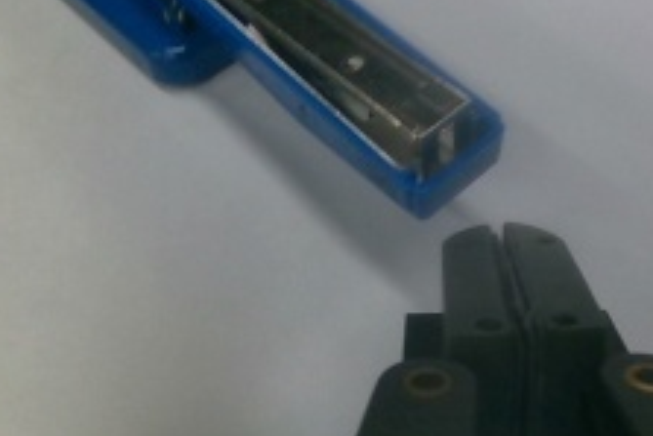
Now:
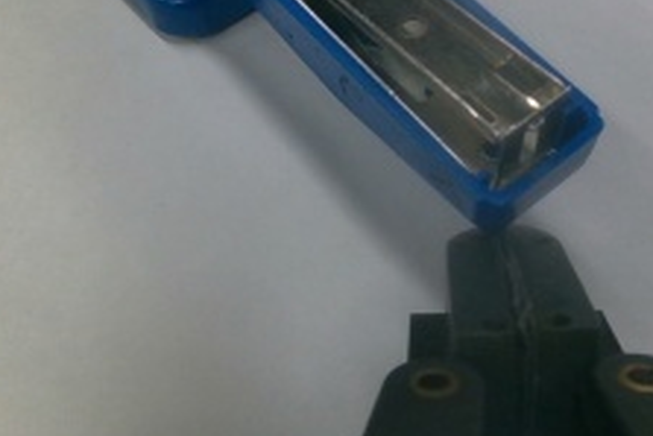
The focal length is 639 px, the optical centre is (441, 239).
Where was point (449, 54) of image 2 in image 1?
[381, 81]
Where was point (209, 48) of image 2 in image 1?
[199, 93]
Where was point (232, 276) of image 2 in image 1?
[223, 274]
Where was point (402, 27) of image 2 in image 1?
[346, 63]
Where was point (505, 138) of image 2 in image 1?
[422, 140]
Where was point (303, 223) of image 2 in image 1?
[280, 229]
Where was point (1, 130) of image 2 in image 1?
[30, 169]
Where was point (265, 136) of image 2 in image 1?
[247, 161]
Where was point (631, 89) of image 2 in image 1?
[551, 104]
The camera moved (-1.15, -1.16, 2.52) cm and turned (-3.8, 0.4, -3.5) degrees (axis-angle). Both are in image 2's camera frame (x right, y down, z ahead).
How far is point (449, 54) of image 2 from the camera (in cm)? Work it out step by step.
Same point in image 1: (381, 81)
Lens distortion: small
Without the rotation = (381, 81) rotated by (3.8, -0.4, 3.5) degrees = (387, 32)
Disparity in x = 387 - 449 = -62 px
Pixels from centre = 387 - 441 = -54 px
Depth = (focal length * move right - pixels from centre * move ahead) / disparity = (639 * (-1.15) - (-54) * 2.52) / (-62) = (-734.85 - (-136.08)) / (-62) = -598.77 / (-62) = 9.7 cm
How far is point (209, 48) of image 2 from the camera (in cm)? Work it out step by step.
Same point in image 1: (199, 93)
Lens distortion: small
Without the rotation = (199, 93) rotated by (3.8, -0.4, 3.5) degrees = (200, 32)
Disparity in y = 32 - 48 = -16 px
Pixels from centre = 32 - 239 = -207 px
Depth = (focal length * move down - pixels from centre * move ahead) / disparity = (639 * (-1.16) - (-207) * 2.52) / (-16) = (-741.24 - (-521.64)) / (-16) = -219.6 / (-16) = 13.7 cm
